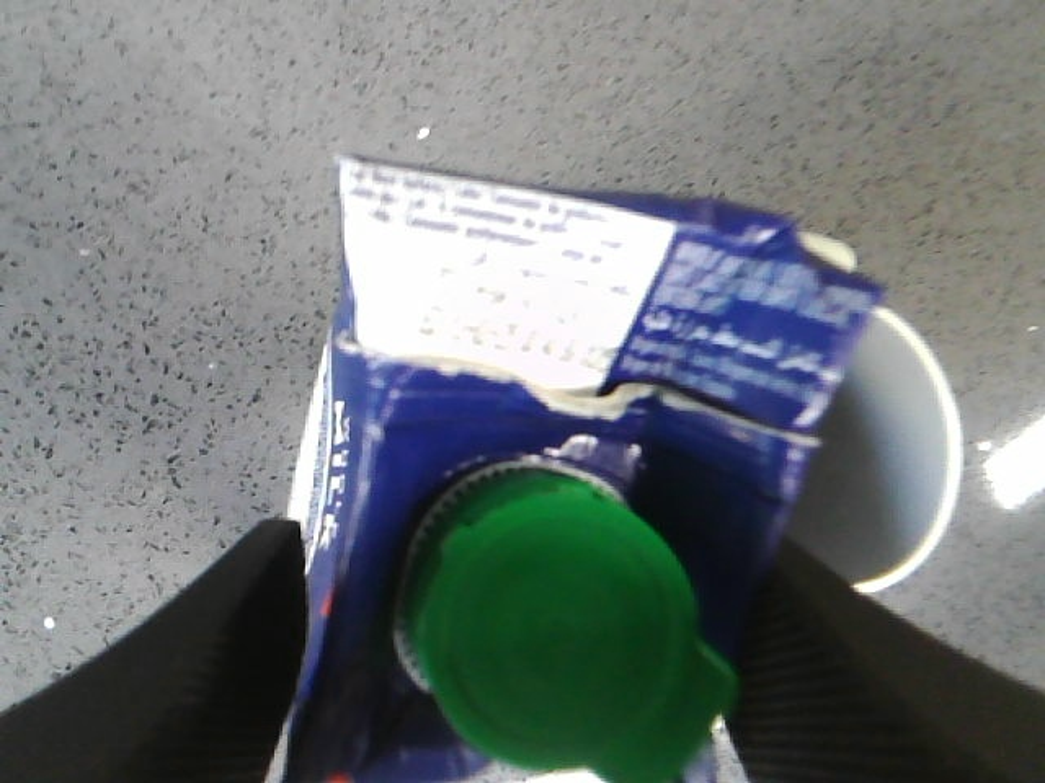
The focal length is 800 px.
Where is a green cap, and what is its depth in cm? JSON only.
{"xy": [549, 607], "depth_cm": 8.6}
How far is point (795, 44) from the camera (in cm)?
36.5
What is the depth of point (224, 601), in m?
0.086
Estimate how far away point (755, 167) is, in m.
0.350
